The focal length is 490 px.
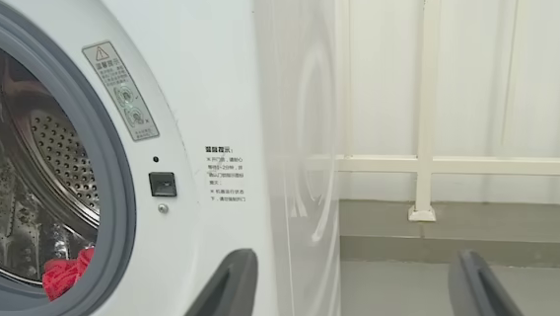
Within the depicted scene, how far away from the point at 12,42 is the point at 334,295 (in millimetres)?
521

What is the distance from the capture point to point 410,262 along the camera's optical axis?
3.524 feet

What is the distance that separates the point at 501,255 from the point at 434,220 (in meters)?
0.176

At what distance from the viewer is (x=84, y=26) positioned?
15.14 inches

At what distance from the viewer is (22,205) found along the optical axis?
0.767m

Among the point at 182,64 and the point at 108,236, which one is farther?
the point at 108,236

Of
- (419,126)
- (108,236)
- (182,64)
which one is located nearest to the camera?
(182,64)

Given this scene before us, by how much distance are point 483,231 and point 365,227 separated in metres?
0.276

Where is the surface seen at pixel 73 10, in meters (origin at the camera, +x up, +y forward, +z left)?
(0.110, 0.382, 0.154)

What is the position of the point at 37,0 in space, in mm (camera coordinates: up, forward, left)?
(118, 387, 182)

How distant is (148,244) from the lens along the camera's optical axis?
433 mm

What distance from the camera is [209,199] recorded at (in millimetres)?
385

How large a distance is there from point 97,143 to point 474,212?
99.8 cm

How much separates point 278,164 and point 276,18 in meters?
0.113

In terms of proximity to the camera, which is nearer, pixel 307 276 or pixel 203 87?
pixel 203 87

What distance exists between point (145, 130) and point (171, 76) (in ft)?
0.196

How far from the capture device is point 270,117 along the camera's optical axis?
37.5 cm

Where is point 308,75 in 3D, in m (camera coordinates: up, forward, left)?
(0.084, 0.496, -0.029)

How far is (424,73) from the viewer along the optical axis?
1.034 metres

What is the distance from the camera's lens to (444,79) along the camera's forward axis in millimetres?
1108

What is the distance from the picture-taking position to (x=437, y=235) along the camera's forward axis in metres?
1.073

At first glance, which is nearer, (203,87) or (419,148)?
(203,87)

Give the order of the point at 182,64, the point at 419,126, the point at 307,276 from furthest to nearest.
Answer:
1. the point at 419,126
2. the point at 307,276
3. the point at 182,64
